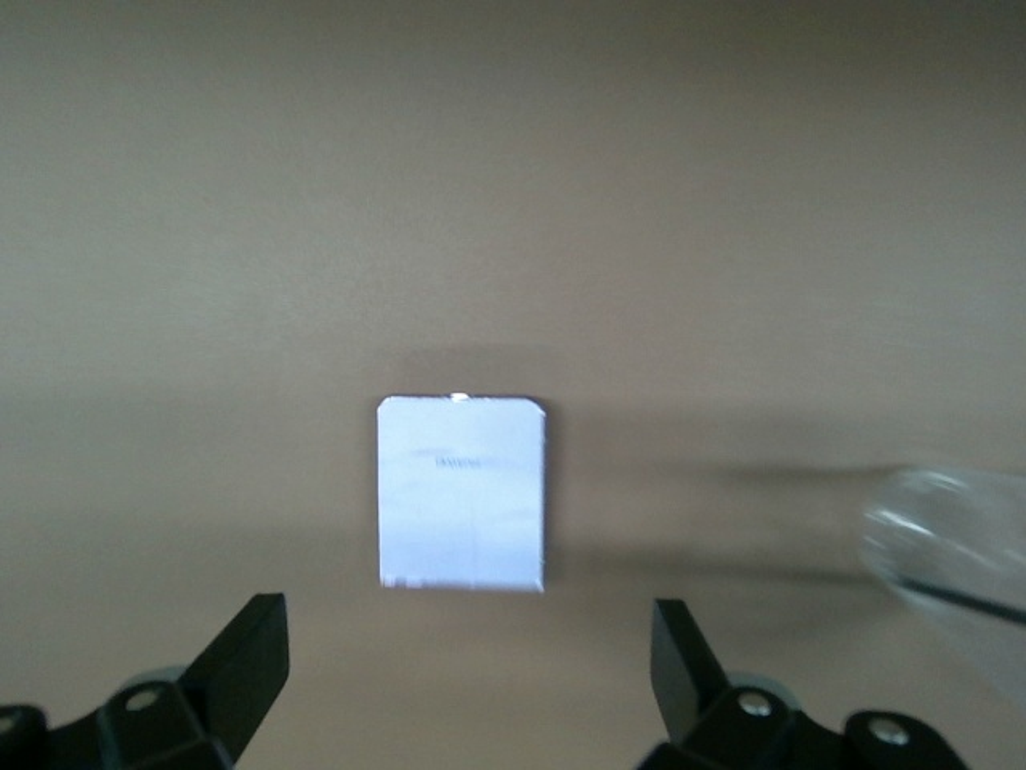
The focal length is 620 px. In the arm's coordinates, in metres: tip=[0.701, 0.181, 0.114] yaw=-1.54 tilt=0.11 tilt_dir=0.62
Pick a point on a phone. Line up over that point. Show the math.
Phone: at (462, 494)
Spot straight below the gripper: (505, 518)
Offset right in the picture ≈ -0.019 m
Offset up in the picture ≈ 0.011 m
Picture right, in the arm's axes = (cos(yaw), sin(yaw)) = (cos(-1.54), sin(-1.54)) = (0.031, -1.000)
Picture up, in the arm's axes = (-sin(yaw), cos(yaw)) = (1.000, 0.031)
Move = offset right × picture right + offset up × picture up = -0.019 × (0.031, -1.000) + 0.011 × (1.000, 0.031) = (0.010, 0.019) m
Goal = tip + move = (0.701, 0.181) + (0.010, 0.019) = (0.711, 0.200) m
Distance to move = √(0.010² + 0.019²) = 0.021 m
Already lined up (within 0.02 m)? 0.021 ≥ 0.02, so no
